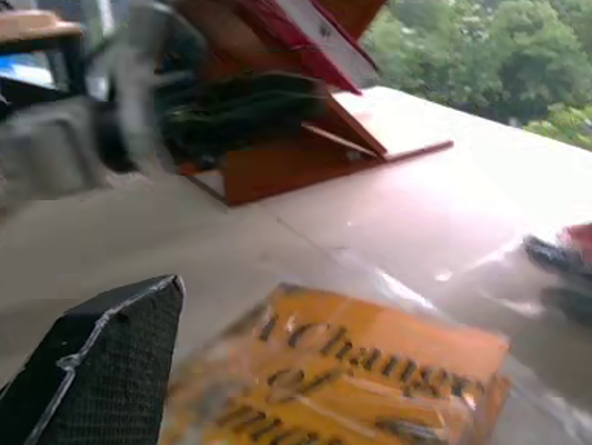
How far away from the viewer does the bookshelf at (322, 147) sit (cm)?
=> ~70.7 cm
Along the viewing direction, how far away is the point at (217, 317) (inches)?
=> ~15.9 in
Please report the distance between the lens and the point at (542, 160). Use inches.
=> ~26.5 in
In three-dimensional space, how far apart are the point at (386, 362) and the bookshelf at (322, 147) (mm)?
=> ~419 mm
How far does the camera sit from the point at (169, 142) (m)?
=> ~0.382 m
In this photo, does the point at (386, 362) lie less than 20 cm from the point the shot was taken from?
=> No
